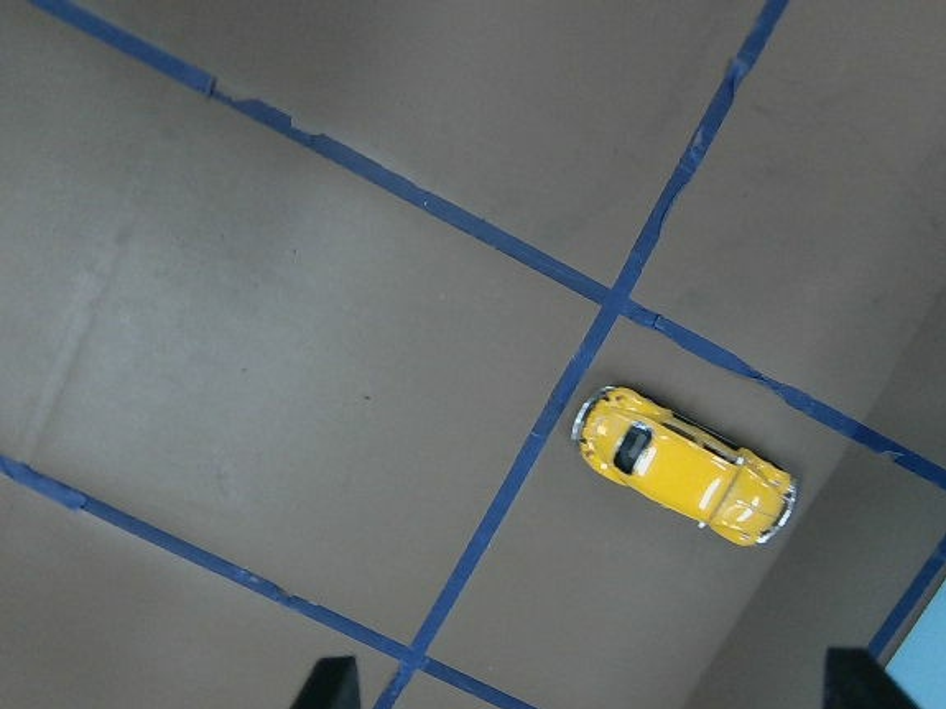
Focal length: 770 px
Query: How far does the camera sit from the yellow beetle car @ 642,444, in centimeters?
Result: about 40.9 cm
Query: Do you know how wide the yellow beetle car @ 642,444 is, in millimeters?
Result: about 46 mm
